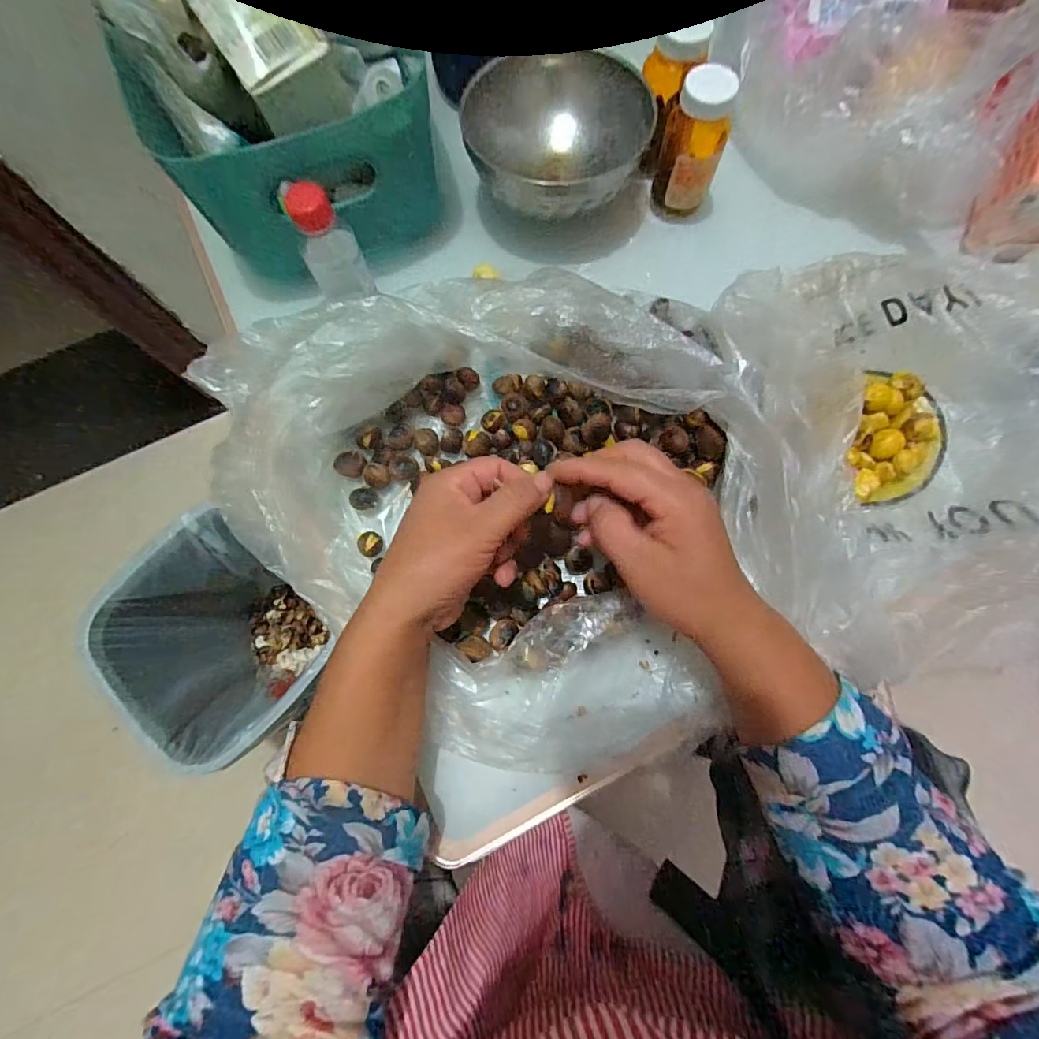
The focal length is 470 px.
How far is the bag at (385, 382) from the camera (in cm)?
30.6
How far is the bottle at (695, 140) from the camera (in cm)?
38.7
